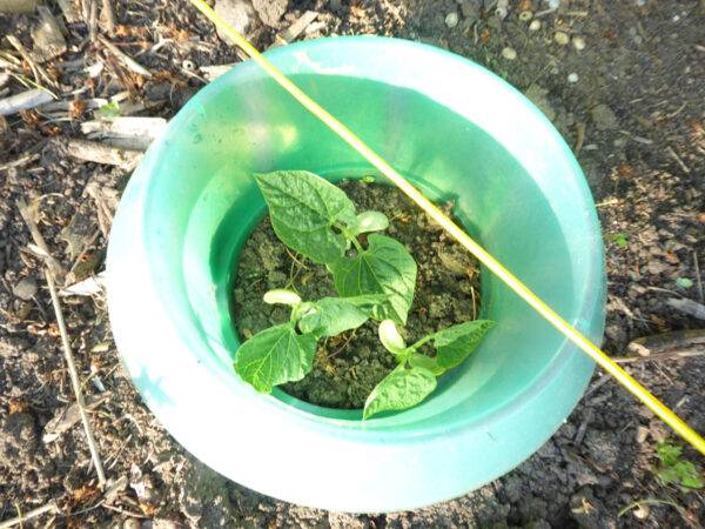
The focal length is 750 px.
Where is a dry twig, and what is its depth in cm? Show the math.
Location: (66, 345)
Edges: (21, 199), (103, 486)
Size in pixels = sqrt((103 - 21)**2 + (486 - 199)**2) = 298 px
Real size ~ 17.2 cm
Distance from the camera = focal length * real size / size in pixels = 750 * 17.2 / 298 = 43.3 cm
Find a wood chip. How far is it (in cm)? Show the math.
Location: (127, 131)
Edges: (81, 129), (163, 132)
Size in pixels = sqrt((163 - 81)**2 + (132 - 129)**2) = 82 px
Real size ~ 5.0 cm
Distance from the camera = focal length * real size / size in pixels = 750 * 5.0 / 82 = 45.7 cm
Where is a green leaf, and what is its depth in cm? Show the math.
Location: (307, 213)
Edges: (270, 173), (342, 254)
Size in pixels = sqrt((342 - 270)**2 + (254 - 173)**2) = 108 px
Real size ~ 5.1 cm
Distance from the camera = focal length * real size / size in pixels = 750 * 5.1 / 108 = 35.4 cm
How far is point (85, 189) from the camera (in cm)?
45.7
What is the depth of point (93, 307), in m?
0.448
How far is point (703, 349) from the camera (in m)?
0.404
